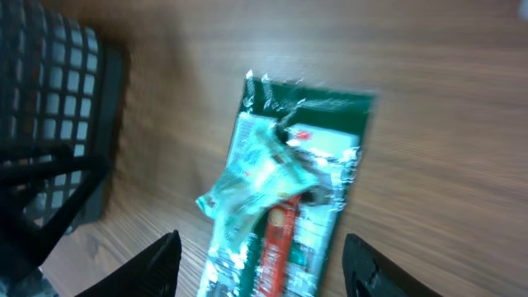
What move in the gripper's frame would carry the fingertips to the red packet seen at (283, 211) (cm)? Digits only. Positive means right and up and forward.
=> [+2.0, -9.1, +13.7]
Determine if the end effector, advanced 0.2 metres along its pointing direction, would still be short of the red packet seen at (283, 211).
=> No.
